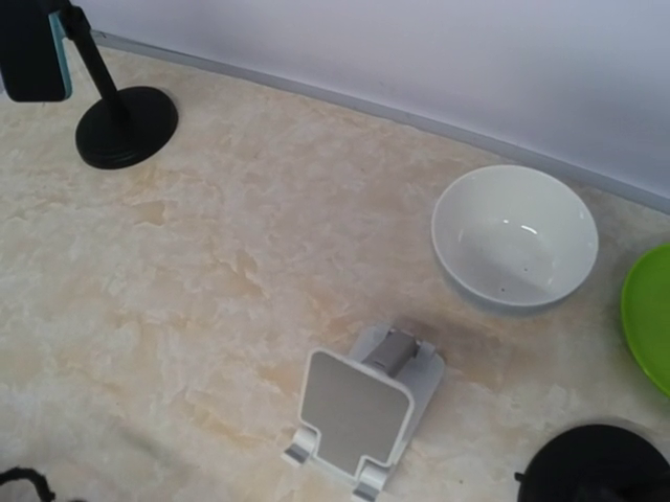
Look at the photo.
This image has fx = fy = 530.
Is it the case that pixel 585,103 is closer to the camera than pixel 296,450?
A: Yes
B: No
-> B
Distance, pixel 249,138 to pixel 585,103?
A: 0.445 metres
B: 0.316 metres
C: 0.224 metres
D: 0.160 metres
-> B
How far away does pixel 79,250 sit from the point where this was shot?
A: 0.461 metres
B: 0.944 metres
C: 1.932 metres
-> A
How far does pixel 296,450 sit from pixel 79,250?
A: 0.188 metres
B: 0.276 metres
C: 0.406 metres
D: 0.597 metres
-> B
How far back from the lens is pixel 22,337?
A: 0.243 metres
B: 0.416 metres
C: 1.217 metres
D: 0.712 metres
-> B
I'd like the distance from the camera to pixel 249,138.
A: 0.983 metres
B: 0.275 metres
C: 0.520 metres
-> C
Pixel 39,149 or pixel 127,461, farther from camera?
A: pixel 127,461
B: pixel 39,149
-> B
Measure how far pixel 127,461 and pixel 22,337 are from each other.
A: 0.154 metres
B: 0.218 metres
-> A
